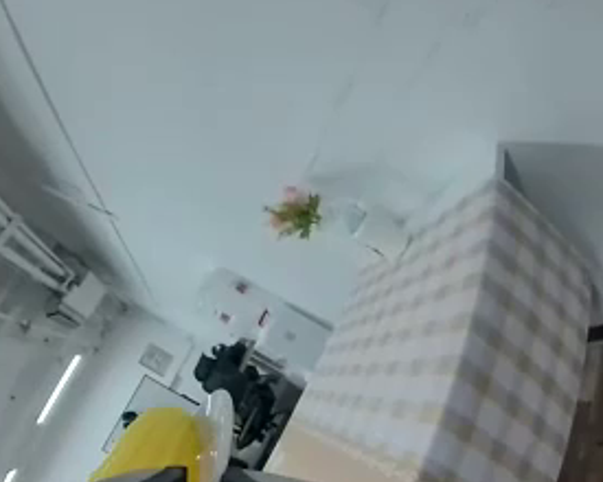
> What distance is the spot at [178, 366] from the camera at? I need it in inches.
164.5 in.
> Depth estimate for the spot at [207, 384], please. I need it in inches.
121.0 in or so.
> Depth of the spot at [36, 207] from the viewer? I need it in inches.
Somewhere near 99.0 in.
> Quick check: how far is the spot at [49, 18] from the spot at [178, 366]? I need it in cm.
434.9 cm
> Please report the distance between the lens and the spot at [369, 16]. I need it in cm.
Roughly 58.6 cm from the viewpoint.
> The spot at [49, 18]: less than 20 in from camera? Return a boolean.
False
